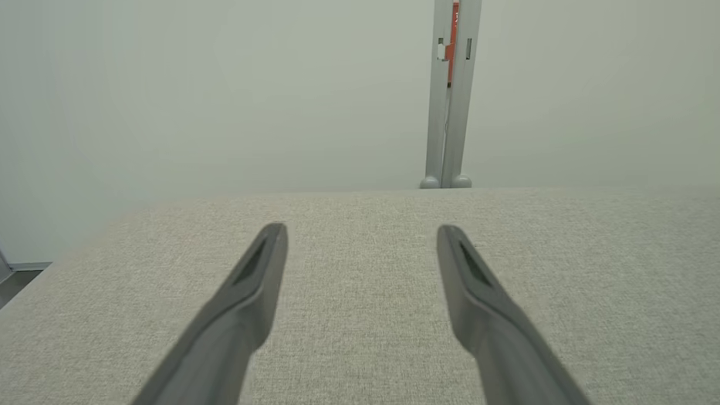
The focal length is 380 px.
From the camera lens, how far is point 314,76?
687mm

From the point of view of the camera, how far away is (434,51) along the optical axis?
67.8 centimetres

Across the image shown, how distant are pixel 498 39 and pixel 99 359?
715 mm

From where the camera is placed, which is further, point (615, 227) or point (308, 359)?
point (615, 227)

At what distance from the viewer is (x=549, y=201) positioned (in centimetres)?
40.6

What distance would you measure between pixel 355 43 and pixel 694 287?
1.889ft

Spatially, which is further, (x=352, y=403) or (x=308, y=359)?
(x=308, y=359)

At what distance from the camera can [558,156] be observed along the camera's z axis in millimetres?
777

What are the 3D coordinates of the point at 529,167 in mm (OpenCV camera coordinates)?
(350, -73, 787)

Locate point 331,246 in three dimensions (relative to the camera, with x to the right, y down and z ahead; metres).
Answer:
(-0.025, 0.040, 0.339)

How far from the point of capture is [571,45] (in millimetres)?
678

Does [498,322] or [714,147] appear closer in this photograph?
[498,322]

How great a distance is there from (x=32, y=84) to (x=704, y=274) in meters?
0.97

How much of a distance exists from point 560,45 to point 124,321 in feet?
2.50

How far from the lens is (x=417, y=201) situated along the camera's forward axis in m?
0.42

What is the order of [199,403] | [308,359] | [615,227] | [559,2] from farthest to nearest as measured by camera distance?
[559,2] → [615,227] → [308,359] → [199,403]

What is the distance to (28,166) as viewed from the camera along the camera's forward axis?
0.73m

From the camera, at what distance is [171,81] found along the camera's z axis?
26.55 inches

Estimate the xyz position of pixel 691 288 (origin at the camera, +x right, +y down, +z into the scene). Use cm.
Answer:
(24.5, 6.3, 27.5)

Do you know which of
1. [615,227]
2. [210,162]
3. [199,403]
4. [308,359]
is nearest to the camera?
[199,403]

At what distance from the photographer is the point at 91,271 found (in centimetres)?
33.6

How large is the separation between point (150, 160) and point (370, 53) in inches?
18.66

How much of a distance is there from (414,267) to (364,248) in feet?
0.16
